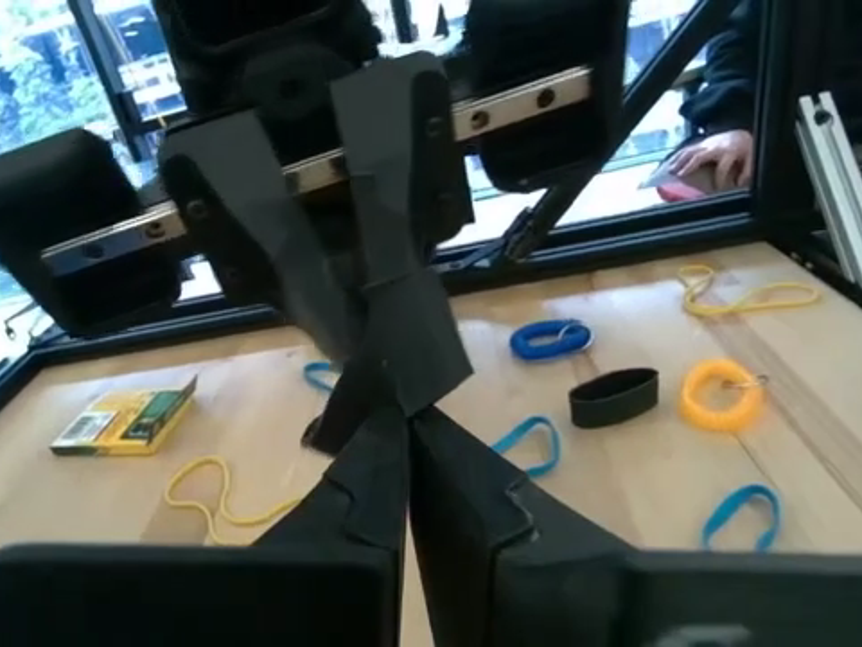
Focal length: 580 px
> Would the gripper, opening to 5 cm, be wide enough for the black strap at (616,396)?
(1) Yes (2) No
(1) Yes
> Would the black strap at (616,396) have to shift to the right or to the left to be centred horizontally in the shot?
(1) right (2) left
(2) left
